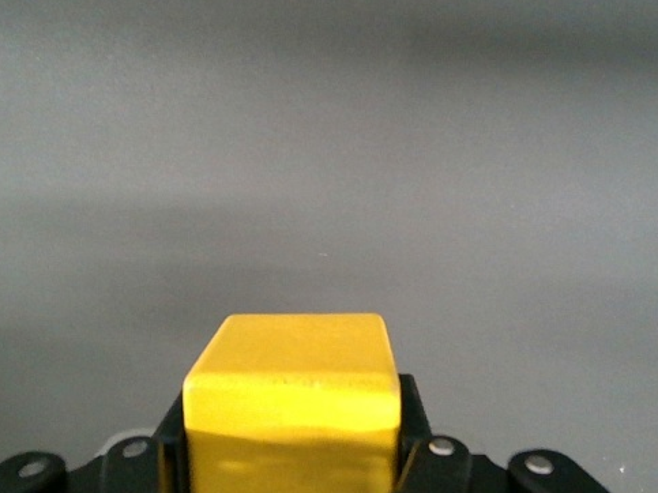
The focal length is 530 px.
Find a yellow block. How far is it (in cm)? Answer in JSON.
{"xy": [292, 396], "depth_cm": 11.6}
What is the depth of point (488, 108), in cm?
38.2
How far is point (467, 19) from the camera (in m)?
0.373
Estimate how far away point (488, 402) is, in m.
0.424
